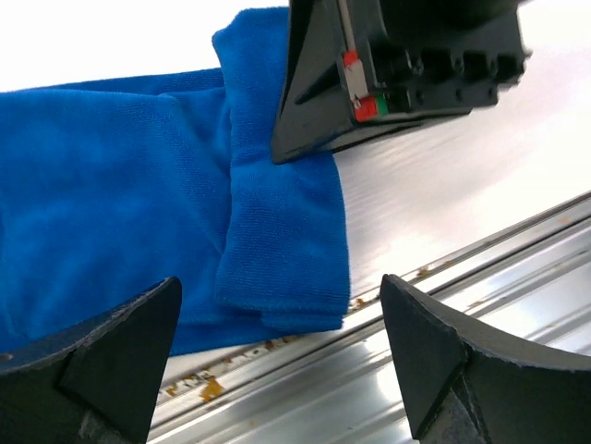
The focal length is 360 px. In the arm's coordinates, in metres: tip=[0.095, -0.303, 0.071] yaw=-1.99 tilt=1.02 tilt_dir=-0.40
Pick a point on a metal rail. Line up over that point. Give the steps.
Metal rail: pixel (369, 370)
Spot straight below the gripper: (280, 287)
Offset right in the image ≈ 0.046 m
Offset up in the image ≈ -0.043 m
Image right, in the arm's axes = (cos(yaw), sin(yaw)) = (cos(-1.99), sin(-1.99)) = (-0.407, -0.913)
Image up, in the arm's axes = (-sin(yaw), cos(yaw)) = (0.913, -0.407)
Move = offset right × image right + offset up × image up = 0.046 × (-0.407, -0.913) + (-0.043) × (0.913, -0.407) = (-0.058, -0.024) m
New position = tip + move = (0.095, -0.303) + (-0.058, -0.024) = (0.037, -0.327) m
Length of the move = √((-0.058)² + (-0.024)²) = 0.063 m
Lined up to begin with (within 0.02 m)? 0.063 ≥ 0.02, so no
